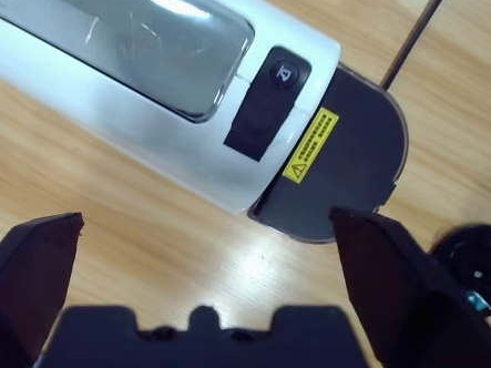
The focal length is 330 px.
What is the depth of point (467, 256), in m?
0.361
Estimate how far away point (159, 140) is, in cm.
16.7
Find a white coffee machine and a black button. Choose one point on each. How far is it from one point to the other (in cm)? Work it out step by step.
White coffee machine: pixel (118, 84), depth ≈ 15.4 cm
Black button: pixel (284, 73), depth ≈ 14.4 cm
Difference in the image plane ≈ 7.5 cm
Depth difference = 15.4 − 14.4 = 1.0 cm
Total distance = √(difference in the image plane² + depth difference²) = √(7.5² + 1.0²) = 7.6 cm
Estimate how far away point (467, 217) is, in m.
0.365
